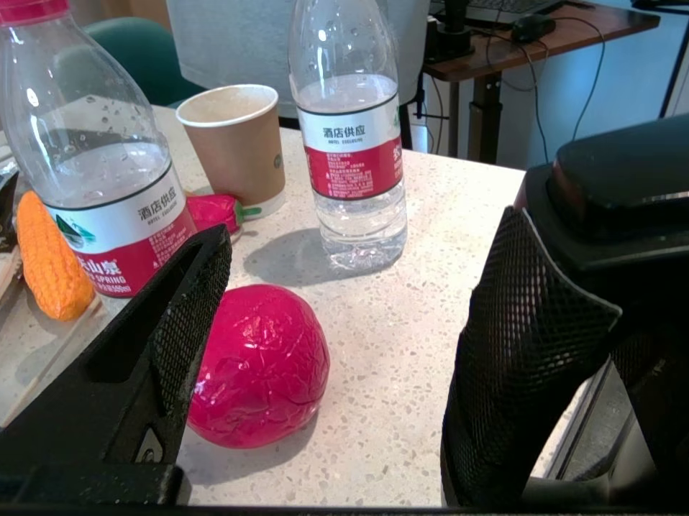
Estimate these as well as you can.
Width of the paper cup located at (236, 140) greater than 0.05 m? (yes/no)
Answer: yes
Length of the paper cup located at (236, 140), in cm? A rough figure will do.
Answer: Around 10 cm long.
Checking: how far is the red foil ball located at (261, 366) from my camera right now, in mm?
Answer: Its depth is about 203 mm.
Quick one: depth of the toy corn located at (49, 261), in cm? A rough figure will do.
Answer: It's roughly 32 cm from the lens.
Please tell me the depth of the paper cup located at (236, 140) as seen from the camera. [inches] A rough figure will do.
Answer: 14 in from the camera.
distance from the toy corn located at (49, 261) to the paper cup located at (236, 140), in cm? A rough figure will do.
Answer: About 15 cm.
